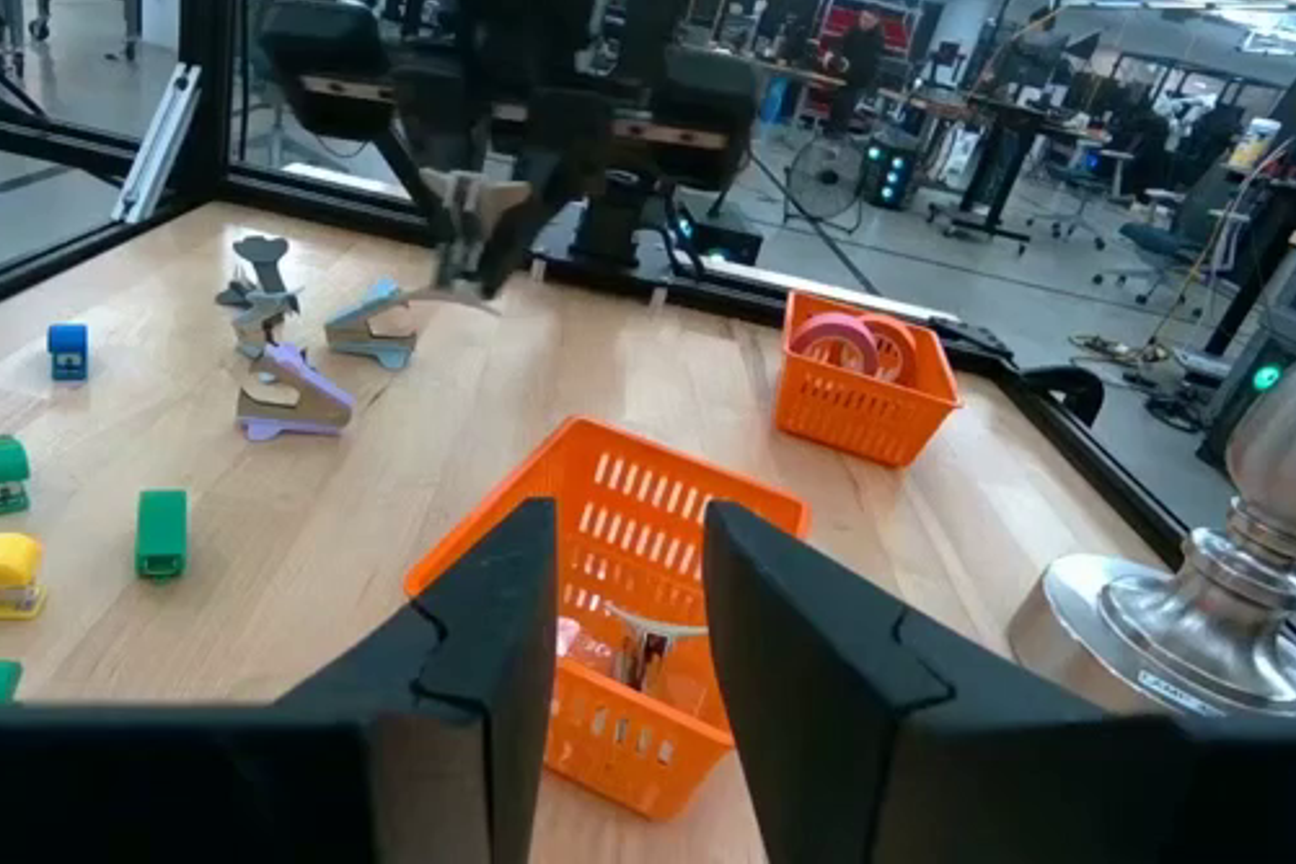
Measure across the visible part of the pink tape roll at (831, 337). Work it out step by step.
Physical size ≈ 5.6 cm
Opposite edges: (800, 327), (876, 351)
Size in the image = √((876 − 800)² + (351 − 327)²) = 80 px
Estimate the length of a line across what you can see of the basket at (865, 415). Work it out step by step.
Physical size ≈ 10.3 cm
Opposite edges: (786, 360), (951, 410)
Size in the image = √((951 − 786)² + (410 − 360)²) = 172 px
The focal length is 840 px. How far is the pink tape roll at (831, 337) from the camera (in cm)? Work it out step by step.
Distance = focal length × physical size ÷ size in the image = 840 × 5.6 ÷ 80 = 58.8 cm
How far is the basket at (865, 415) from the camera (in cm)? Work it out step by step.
Distance = focal length × physical size ÷ size in the image = 840 × 10.3 ÷ 172 = 50.3 cm
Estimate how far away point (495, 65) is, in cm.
30.3
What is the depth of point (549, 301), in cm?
68.1
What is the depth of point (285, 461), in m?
0.400
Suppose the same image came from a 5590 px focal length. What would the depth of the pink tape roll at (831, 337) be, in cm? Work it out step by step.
Distance = focal length × physical size ÷ size in the image = 5590 × 5.6 ÷ 80 = 391.3 cm
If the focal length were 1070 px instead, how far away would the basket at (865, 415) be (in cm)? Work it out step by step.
Distance = focal length × physical size ÷ size in the image = 1070 × 10.3 ÷ 172 = 64.1 cm
